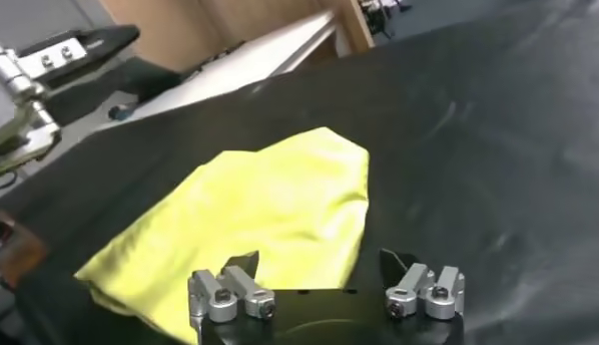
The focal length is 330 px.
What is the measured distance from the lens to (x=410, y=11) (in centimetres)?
354.3

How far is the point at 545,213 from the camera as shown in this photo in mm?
196

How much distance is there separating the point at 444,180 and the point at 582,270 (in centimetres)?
10.9

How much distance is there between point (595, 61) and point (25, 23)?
2752 mm

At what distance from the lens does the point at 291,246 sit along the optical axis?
0.253m

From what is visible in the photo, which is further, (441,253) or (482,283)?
(441,253)

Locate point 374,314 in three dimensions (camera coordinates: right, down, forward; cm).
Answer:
(3.3, 6.3, 14.4)

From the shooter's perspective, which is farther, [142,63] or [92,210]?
[142,63]

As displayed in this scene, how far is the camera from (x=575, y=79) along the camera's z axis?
27.2 centimetres

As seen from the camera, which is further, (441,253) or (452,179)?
(452,179)

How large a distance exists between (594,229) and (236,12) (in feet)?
5.748

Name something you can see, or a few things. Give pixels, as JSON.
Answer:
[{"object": "yellow cloth", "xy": [253, 216]}]

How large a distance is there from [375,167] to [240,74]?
0.811 m

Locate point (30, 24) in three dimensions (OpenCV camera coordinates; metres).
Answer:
(-1.665, -0.914, 2.074)

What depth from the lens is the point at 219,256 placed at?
279 mm

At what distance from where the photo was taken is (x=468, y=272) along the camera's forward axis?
191 millimetres

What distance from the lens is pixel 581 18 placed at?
33.8cm

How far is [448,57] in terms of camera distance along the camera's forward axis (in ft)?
1.367
